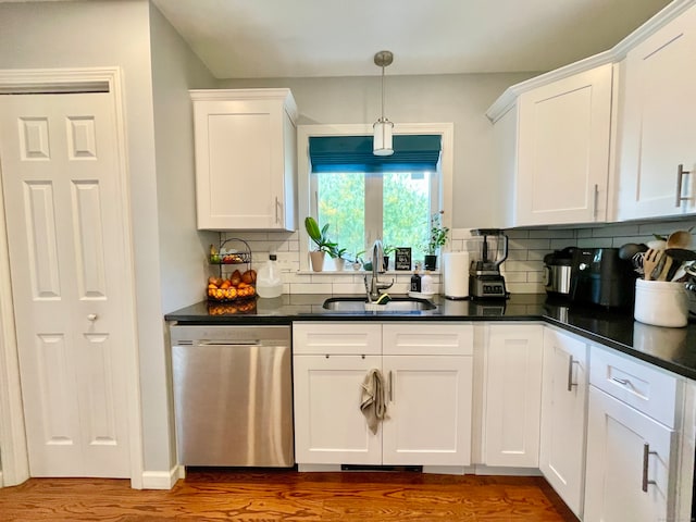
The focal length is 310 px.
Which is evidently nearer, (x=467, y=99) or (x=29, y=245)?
(x=29, y=245)

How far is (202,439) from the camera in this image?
170cm

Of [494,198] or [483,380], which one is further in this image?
[494,198]

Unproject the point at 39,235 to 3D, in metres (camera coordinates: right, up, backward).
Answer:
(-1.60, 0.13, -1.61)

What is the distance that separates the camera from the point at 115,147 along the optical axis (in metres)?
1.57

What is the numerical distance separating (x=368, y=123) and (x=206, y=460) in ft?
7.75

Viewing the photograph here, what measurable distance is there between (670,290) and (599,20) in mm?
1488

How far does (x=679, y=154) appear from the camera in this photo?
4.13 feet

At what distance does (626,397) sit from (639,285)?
0.56 meters

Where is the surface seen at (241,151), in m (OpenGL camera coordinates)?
(-0.66, 0.68, -1.94)

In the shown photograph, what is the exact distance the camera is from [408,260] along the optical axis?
2.31m

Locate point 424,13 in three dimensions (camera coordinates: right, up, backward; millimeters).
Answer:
(402, 1297, -1628)

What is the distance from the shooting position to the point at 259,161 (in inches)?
76.5

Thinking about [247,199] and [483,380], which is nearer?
[483,380]

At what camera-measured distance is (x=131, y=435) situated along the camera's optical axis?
1653 mm

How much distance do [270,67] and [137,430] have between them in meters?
2.35

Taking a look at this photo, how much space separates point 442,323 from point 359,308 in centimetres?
64

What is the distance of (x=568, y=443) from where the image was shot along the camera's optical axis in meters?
1.43

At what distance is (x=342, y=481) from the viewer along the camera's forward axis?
173cm

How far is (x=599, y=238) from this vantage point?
2053 millimetres

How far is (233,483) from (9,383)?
130 cm
